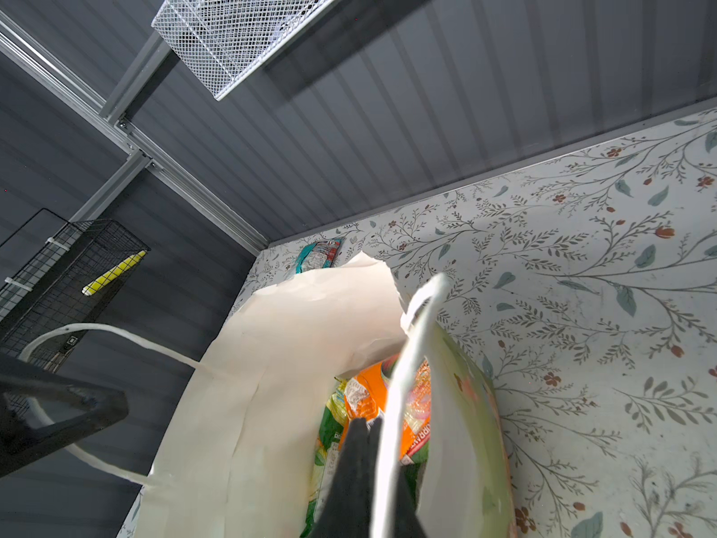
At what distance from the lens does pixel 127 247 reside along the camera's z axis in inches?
27.96

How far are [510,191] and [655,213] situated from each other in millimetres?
187

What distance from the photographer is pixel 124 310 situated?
0.71 metres

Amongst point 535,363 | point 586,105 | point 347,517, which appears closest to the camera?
point 347,517

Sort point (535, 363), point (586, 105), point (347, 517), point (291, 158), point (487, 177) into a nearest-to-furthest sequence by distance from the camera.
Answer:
1. point (347, 517)
2. point (535, 363)
3. point (586, 105)
4. point (487, 177)
5. point (291, 158)

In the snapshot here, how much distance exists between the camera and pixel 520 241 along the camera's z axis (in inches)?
16.88

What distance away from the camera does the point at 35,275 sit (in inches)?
23.18

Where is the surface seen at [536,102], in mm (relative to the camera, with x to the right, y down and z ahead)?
(279, -244, 455)

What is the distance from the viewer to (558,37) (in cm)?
38.7

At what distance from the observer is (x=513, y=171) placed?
1.666 feet

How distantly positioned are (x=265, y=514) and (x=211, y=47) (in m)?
0.49

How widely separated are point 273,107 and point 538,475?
0.66 m

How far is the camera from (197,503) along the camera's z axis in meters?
0.22

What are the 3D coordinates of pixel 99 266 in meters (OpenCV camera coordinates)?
(-0.552, -0.005, 0.664)

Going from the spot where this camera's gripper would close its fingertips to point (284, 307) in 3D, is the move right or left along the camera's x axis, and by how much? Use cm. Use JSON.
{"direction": "left", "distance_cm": 6.3}

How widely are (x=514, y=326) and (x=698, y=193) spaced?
0.804ft

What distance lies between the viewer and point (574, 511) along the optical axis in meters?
0.26

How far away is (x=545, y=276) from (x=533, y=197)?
0.14m

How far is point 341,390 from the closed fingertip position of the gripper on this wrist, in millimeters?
235

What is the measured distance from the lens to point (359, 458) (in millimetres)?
75

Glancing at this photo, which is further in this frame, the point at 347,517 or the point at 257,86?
the point at 257,86

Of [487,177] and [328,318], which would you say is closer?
[328,318]

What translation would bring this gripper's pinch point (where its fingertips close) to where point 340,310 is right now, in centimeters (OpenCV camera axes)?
(-1.7, -1.6, 16.0)

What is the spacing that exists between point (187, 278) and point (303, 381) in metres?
0.66

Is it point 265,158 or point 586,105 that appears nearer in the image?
point 586,105

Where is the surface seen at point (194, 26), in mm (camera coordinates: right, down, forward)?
(-205, -285, 379)

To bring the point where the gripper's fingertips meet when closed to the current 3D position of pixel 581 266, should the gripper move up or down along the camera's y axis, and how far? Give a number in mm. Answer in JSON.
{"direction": "up", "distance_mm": 51}
